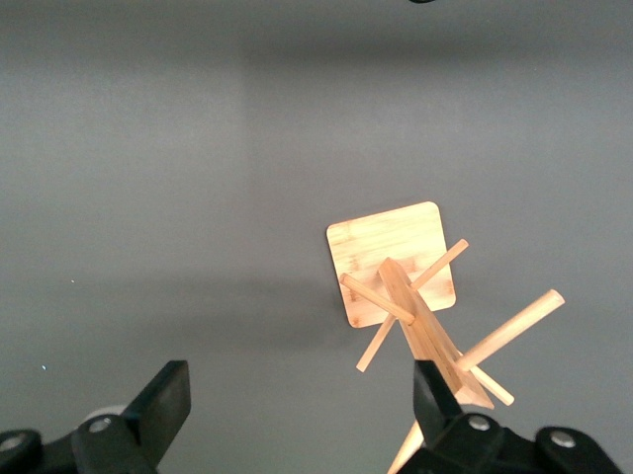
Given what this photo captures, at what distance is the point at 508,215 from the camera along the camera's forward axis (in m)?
0.547

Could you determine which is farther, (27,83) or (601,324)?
(601,324)

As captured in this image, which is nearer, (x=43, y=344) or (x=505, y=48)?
(x=505, y=48)

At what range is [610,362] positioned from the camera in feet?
1.909

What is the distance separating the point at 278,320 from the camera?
0.584 m

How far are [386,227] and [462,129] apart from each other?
0.562ft

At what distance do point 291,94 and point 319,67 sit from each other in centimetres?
5.3

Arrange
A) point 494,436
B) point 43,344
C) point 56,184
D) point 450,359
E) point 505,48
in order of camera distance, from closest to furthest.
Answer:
point 494,436 → point 450,359 → point 505,48 → point 56,184 → point 43,344

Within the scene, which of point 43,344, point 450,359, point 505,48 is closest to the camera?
point 450,359

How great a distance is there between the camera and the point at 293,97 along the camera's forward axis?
52.7 cm

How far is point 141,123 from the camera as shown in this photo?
0.539 metres

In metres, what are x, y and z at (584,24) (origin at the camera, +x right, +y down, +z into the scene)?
(0.350, -0.284, 0.502)

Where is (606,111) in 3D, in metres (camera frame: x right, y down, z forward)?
(0.393, -0.175, 0.519)

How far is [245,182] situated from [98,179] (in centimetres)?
21.7

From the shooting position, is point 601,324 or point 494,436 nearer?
point 494,436

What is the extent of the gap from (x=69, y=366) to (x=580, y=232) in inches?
31.79

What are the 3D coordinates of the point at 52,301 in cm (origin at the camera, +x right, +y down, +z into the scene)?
(-41.3, 9.8, 58.8)

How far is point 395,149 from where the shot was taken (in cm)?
53.5

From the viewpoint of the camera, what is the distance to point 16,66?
530mm

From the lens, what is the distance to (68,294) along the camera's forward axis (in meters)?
0.585

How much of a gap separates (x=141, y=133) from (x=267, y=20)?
0.771 feet

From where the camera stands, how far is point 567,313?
570mm

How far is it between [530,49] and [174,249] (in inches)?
22.45
